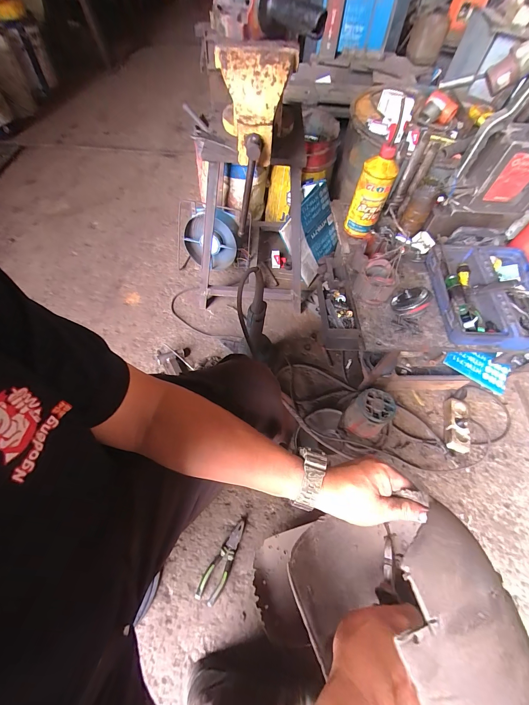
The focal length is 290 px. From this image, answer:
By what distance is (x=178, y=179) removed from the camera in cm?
148.1

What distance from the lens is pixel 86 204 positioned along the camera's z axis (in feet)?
4.475

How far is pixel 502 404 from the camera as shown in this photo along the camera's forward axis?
94.0 centimetres

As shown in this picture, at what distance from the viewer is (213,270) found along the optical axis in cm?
112.0

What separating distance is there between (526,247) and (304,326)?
0.638 meters

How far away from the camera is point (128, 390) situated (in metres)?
0.317

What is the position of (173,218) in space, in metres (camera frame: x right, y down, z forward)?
(-0.404, -0.595, 1.277)

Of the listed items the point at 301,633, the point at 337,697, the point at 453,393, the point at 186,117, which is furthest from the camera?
the point at 186,117

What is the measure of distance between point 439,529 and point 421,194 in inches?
31.84

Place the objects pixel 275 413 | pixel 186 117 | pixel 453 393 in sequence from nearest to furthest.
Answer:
1. pixel 275 413
2. pixel 453 393
3. pixel 186 117

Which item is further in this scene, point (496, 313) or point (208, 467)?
point (496, 313)

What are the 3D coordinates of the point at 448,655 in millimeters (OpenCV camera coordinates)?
(136, 225, 213)

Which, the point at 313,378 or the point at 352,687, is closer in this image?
the point at 352,687

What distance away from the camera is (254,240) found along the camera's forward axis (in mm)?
1142

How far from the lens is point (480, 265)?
28.12 inches

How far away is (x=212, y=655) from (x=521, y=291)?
42.00 inches

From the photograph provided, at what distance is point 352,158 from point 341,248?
465mm

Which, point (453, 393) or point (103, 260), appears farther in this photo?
point (103, 260)

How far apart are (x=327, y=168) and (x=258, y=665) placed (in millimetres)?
1428

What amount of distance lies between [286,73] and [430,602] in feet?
2.388

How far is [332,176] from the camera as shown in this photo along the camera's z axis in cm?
111.9

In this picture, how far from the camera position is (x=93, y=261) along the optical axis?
3.788 feet

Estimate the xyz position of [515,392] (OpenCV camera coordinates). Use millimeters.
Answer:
(838, 133, 964)
